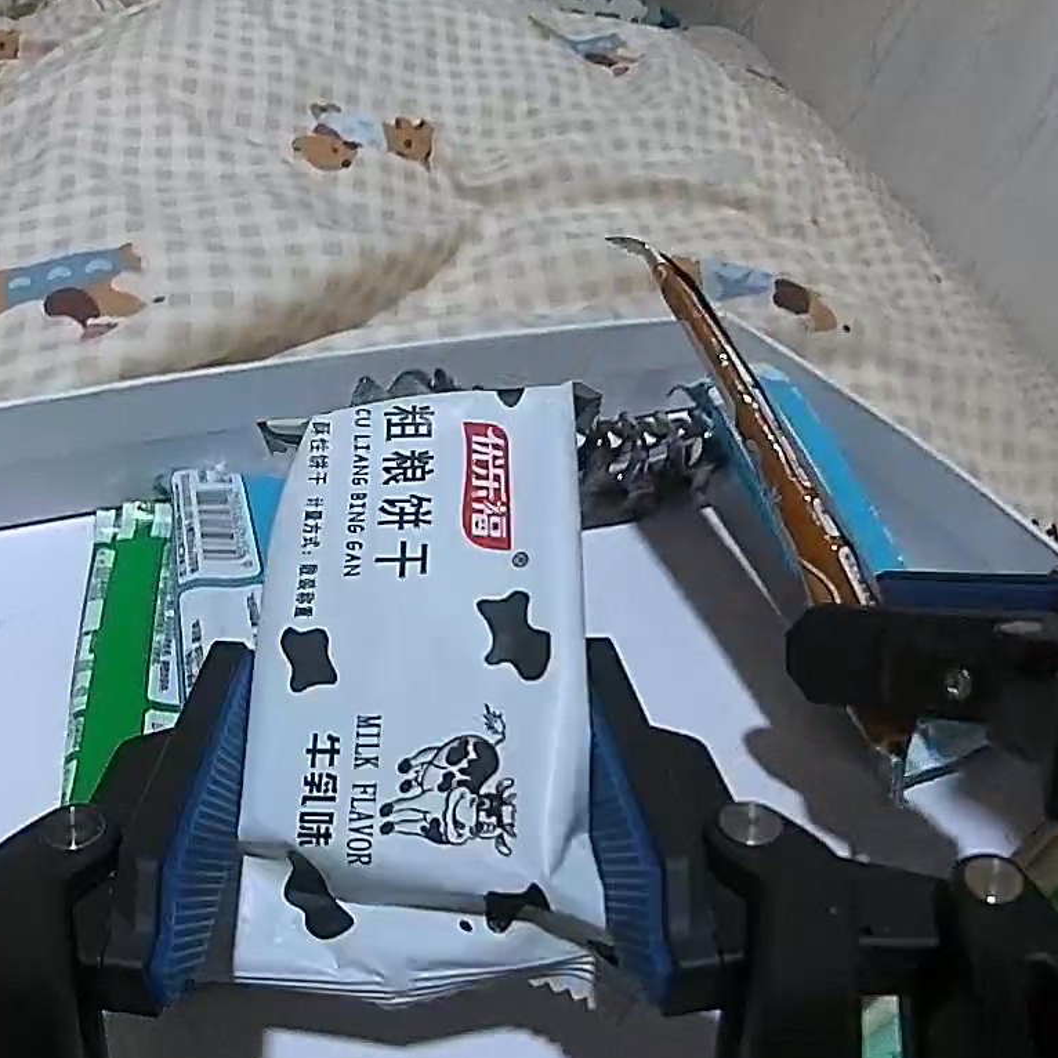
Q: With the green packet at pixel column 112, row 658 as the reference, is the white milk-flavour biscuit packet at pixel column 430, row 630 to its left or right in the image?
A: right
Q: Does the white milk-flavour biscuit packet at pixel column 430, row 630 have to move farther from or closer to the camera to get to the green packet at pixel column 112, row 658?
A: farther
Q: Is the white milk-flavour biscuit packet at pixel column 430, row 630 wider than what fits between fingers that open to 7 centimeters? Yes or no?
A: no
